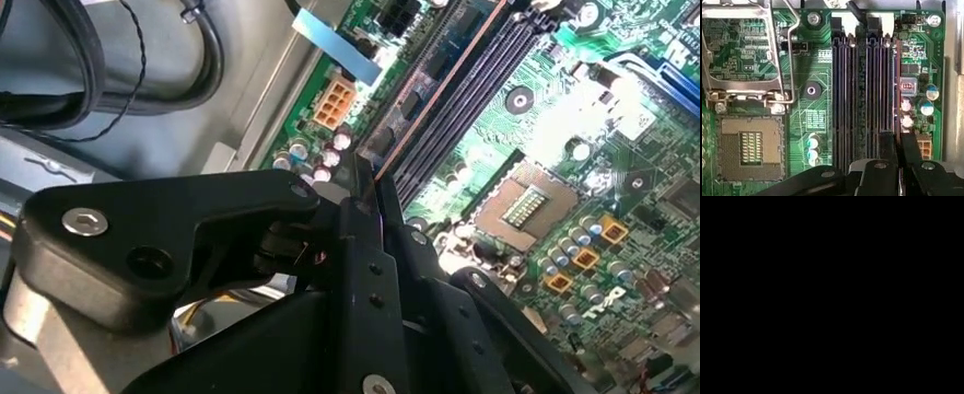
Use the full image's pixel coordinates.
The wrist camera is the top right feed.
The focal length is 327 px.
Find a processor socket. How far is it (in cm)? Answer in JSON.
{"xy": [746, 145], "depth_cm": 20.0}
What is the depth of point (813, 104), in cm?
19.9
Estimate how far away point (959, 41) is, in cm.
20.4
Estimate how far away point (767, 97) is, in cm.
19.5
